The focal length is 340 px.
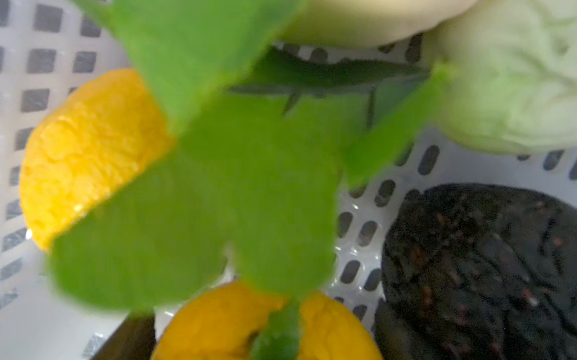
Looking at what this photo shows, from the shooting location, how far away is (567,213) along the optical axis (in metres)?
0.089

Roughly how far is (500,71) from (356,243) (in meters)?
0.083

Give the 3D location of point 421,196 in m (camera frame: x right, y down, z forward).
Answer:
(0.037, 0.004, 0.101)

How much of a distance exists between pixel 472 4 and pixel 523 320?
61 mm

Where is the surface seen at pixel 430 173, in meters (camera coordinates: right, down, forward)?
(0.051, -0.003, 0.131)

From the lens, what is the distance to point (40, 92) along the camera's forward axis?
89 millimetres

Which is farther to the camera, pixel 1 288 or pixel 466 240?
pixel 1 288

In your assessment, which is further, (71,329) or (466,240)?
(71,329)

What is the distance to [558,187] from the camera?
0.134m

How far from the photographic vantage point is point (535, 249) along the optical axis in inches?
3.24

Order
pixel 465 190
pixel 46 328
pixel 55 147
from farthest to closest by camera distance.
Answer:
pixel 46 328
pixel 465 190
pixel 55 147

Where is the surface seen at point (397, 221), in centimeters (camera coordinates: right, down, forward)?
(2.8, 0.9, 9.5)

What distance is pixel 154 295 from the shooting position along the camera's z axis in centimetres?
6.3

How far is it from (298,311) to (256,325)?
0.010 metres

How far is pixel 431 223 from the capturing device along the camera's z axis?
0.293 ft

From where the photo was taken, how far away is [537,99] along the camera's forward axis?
76 millimetres

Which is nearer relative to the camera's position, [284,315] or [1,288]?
[284,315]

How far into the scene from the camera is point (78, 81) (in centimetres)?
9.9

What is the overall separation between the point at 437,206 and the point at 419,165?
39 mm

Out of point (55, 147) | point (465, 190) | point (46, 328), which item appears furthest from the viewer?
point (46, 328)

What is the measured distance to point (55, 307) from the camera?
12.9 cm

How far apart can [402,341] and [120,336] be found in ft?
0.211
